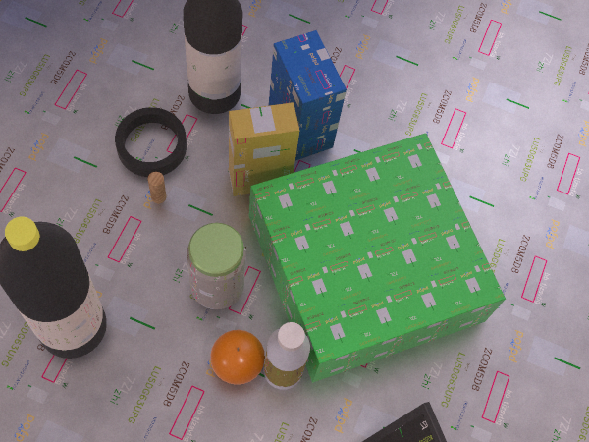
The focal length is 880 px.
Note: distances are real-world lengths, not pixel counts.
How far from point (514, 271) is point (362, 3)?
48.1 centimetres

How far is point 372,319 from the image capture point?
1.06m

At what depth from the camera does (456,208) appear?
1.13 meters

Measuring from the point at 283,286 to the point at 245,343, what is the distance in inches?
3.53

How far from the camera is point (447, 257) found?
1.10m

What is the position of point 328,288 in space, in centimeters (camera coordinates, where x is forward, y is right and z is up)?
(107.8, 4.1, -8.2)

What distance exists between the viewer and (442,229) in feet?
3.67

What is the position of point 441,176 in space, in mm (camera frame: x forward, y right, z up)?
(1151, 191, 58)

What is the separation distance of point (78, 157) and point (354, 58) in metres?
0.43

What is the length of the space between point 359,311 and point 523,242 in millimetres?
300

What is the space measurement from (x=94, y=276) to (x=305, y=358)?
1.058ft

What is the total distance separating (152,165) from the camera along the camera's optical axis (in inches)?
47.60

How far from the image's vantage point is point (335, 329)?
105.7 cm

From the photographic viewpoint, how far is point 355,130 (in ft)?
4.21

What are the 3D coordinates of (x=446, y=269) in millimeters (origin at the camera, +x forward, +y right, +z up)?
(1098, 189, -61)

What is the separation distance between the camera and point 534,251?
122.4 centimetres

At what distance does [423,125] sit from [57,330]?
603 mm

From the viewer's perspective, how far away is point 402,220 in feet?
3.68
